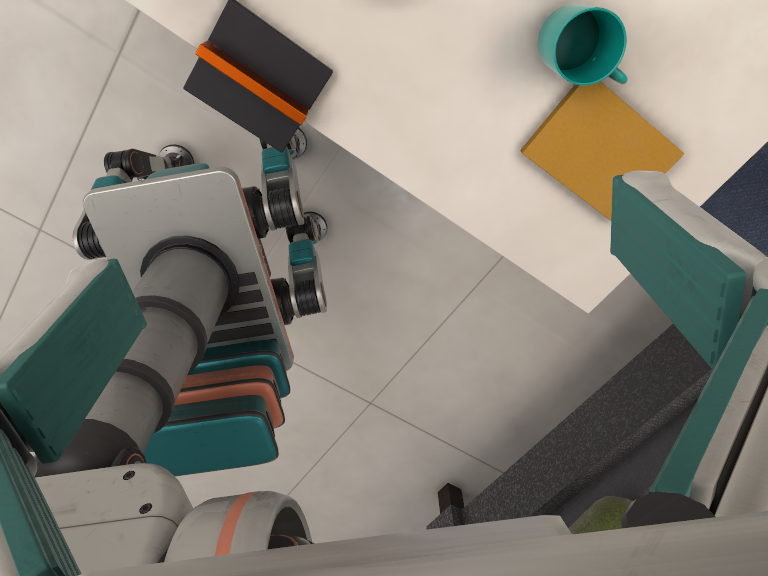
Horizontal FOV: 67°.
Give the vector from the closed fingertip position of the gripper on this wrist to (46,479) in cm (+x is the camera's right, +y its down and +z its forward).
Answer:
(-34.8, 21.1, 42.9)

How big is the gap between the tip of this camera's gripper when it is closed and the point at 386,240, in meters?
1.587

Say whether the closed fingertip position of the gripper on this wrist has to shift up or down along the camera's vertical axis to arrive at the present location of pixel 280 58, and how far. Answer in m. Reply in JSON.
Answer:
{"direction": "up", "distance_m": 0.302}

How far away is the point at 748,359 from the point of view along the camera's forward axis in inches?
3.56

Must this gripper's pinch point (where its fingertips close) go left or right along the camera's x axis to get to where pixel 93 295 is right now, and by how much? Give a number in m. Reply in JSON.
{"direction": "left", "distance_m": 0.073}

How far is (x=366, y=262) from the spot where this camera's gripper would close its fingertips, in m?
1.620

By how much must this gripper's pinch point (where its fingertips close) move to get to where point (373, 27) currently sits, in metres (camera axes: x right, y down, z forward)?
(-0.009, -0.342, 0.605)

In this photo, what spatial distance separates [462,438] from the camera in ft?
7.134

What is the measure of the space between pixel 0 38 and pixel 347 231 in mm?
1014

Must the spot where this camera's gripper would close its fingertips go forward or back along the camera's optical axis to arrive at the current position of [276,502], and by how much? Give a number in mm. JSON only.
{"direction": "forward", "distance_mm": 337}

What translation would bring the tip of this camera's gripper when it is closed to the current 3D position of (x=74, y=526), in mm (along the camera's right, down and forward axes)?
(-285, 234, 367)

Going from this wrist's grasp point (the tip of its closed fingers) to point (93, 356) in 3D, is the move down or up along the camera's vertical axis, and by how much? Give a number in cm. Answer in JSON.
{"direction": "down", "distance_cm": 2.8}

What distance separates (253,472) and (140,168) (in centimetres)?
134.4

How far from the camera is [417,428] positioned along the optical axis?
7.036 ft

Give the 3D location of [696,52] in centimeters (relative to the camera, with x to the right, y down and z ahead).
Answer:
(43.6, -32.8, 80.1)

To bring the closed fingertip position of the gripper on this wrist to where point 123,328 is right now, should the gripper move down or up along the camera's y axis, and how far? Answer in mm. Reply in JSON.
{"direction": "down", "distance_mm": 22}

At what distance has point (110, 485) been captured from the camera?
577mm

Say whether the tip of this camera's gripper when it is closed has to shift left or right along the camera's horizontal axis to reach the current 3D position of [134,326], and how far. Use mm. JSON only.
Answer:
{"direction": "left", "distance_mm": 70}

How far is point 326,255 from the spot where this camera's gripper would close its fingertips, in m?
1.615

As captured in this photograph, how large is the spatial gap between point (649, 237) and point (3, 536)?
0.144m
